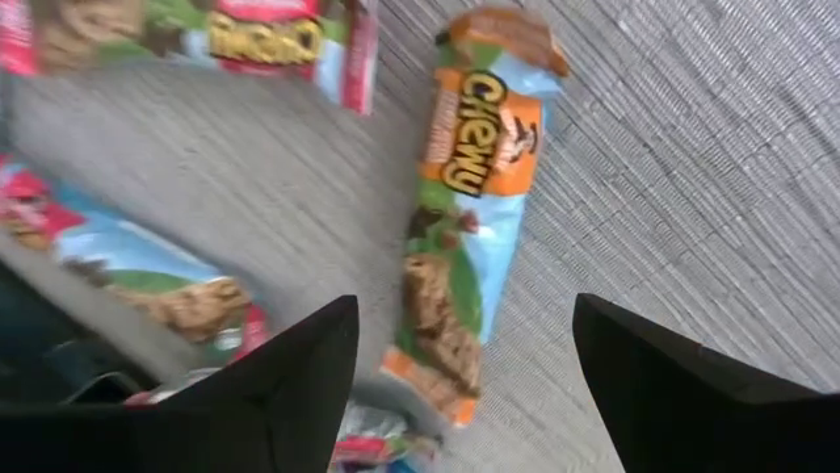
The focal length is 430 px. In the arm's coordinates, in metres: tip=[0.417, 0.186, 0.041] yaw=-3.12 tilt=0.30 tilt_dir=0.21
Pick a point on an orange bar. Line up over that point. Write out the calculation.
Orange bar: at (458, 209)
Going straight down, the gripper lands at: (483, 263)
Error right in the picture ≈ -0.009 m
Error up in the picture ≈ 0.017 m
Picture right, in the arm's axes = (cos(yaw), sin(yaw)) = (cos(-3.12), sin(-3.12)) = (-1.000, -0.022)
Picture up, in the arm's axes = (-sin(yaw), cos(yaw)) = (0.022, -1.000)
Move = error right · picture right + error up · picture up = -0.009 · (-1.000, -0.022) + 0.017 · (0.022, -1.000) = (0.009, -0.017) m
Goal = tip + move = (0.417, 0.186) + (0.009, -0.017) = (0.426, 0.169) m
Length of the move = √(0.009² + (-0.017)²) = 0.019 m
Lined up to begin with (within 0.02 m)? 0.019 < 0.02, so yes
